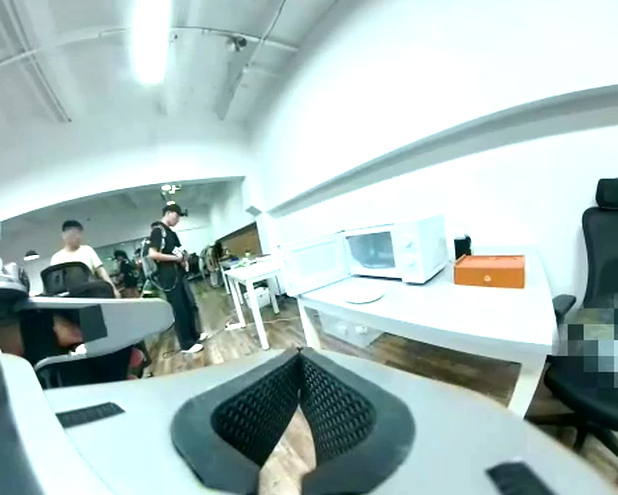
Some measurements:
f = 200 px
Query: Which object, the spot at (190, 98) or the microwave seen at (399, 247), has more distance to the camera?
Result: My answer is the spot at (190, 98).
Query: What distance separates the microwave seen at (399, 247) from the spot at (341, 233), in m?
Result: About 0.3 meters.
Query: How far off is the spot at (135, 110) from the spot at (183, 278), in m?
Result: Best guess: 2.6 meters.
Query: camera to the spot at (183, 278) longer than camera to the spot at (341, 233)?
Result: yes
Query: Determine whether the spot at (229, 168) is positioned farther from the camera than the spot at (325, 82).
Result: yes
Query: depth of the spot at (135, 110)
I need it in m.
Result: About 2.0 meters from the camera.
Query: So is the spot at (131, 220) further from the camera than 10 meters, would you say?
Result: no
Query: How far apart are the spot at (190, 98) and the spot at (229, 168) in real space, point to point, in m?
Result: Just about 1.3 meters.
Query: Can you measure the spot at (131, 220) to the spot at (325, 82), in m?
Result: ~5.7 meters
